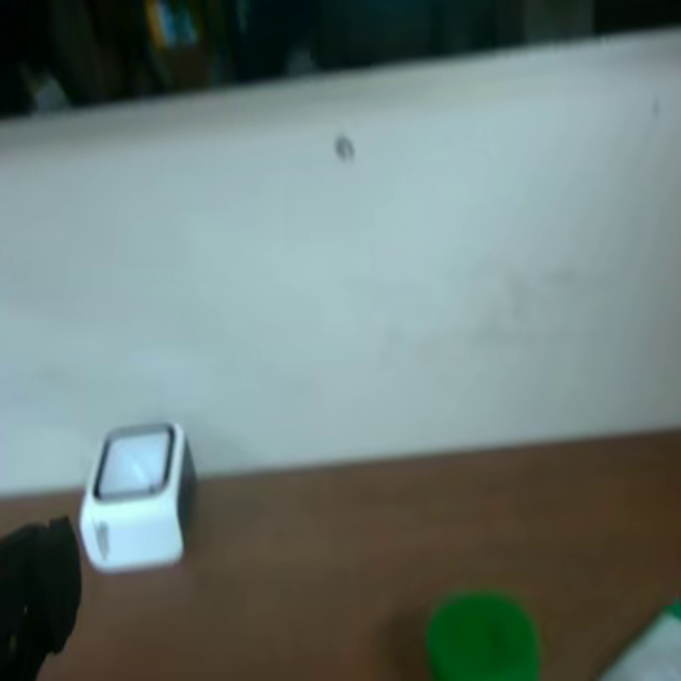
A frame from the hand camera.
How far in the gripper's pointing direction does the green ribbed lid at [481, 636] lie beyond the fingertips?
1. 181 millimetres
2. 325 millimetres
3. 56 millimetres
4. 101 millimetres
1

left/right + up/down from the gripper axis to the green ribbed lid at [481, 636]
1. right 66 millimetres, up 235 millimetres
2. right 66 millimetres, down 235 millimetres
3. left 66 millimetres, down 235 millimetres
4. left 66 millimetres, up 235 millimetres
2

